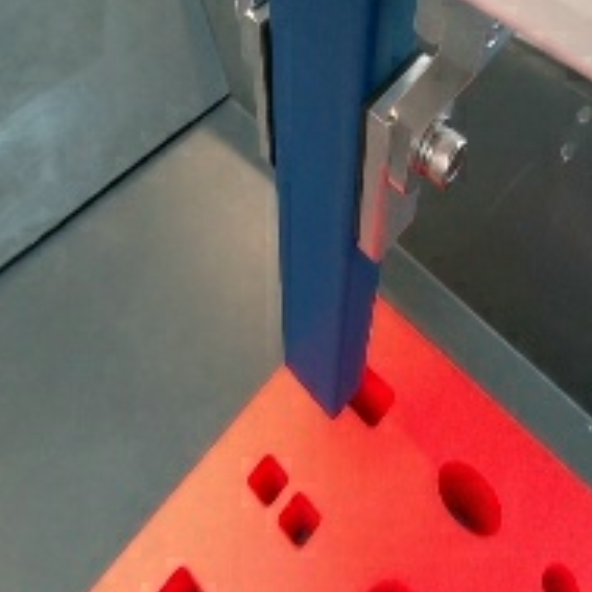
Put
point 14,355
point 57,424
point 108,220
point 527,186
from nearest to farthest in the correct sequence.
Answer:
point 527,186
point 57,424
point 14,355
point 108,220

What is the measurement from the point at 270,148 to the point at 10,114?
0.378 meters

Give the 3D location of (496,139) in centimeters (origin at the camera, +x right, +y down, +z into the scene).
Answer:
(13.6, -8.0, 32.5)

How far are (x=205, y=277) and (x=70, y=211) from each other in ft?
0.464

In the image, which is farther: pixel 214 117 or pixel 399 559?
pixel 214 117

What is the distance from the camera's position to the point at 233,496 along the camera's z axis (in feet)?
0.900

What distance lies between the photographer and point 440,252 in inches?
15.14

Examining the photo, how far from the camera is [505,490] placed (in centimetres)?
26.7

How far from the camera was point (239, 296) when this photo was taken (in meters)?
0.398

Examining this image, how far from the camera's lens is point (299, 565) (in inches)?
10.05

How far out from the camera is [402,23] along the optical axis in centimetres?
10.6

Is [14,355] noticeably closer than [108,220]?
Yes

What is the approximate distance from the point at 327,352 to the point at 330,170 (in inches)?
2.59

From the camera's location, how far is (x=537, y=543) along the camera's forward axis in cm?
25.3

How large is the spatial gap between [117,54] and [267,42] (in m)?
0.396

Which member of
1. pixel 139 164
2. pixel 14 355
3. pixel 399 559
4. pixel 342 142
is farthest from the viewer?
pixel 139 164

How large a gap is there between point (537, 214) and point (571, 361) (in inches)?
3.23

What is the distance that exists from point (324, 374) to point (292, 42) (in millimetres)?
103

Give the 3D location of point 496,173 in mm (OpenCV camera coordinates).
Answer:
(139, -63, 332)

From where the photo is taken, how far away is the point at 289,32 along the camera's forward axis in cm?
11.8

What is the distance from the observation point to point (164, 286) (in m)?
0.407

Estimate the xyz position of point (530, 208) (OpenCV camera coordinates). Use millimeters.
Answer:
(158, -44, 323)
